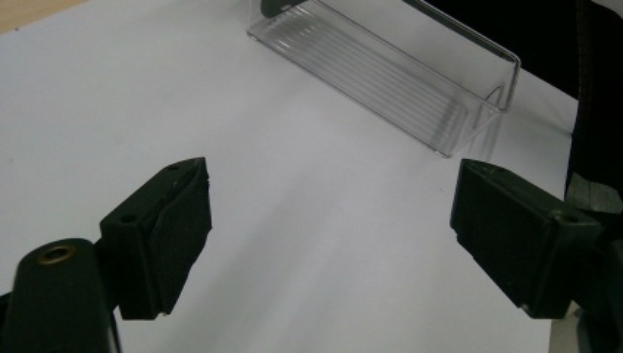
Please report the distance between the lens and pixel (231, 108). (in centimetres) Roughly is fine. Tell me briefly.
Measured from the camera, pixel (231, 108) is 28 centimetres away.
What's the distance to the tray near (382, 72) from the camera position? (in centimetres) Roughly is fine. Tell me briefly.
The range from the camera to the tray near (382, 72) is 36 centimetres.
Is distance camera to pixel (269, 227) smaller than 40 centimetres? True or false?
True
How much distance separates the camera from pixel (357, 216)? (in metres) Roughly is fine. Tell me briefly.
Seen from the camera, pixel (357, 216) lies at a depth of 0.26 metres.
